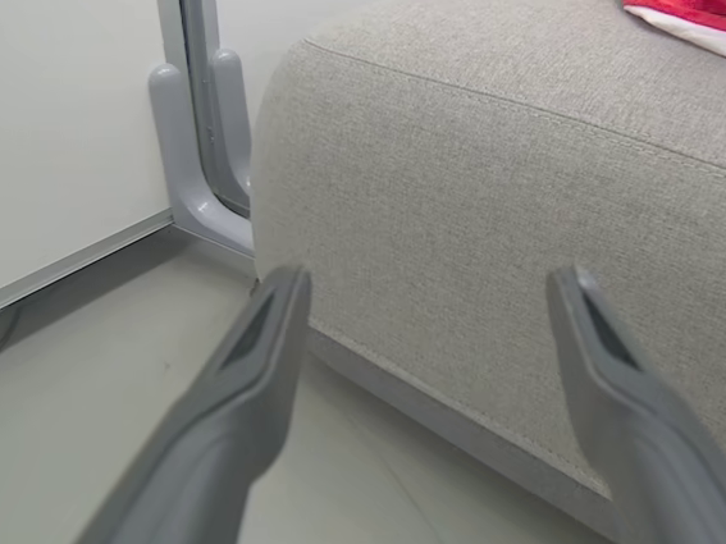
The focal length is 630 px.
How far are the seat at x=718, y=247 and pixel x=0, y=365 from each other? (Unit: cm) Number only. 65.8
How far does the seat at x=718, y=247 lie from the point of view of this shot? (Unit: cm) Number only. 27.4
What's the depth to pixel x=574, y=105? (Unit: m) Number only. 0.325
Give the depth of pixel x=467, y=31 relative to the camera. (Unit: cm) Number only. 39.5
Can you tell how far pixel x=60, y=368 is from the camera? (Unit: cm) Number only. 65.7
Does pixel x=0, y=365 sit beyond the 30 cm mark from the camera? yes
